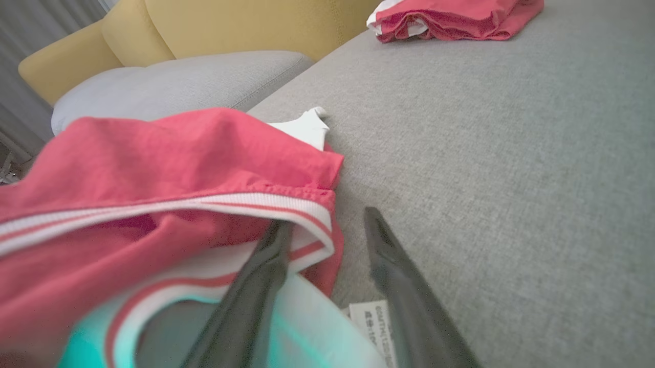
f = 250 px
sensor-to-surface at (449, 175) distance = 0.143 metres
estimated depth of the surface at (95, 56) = 1.807 metres
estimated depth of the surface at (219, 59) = 0.722 metres
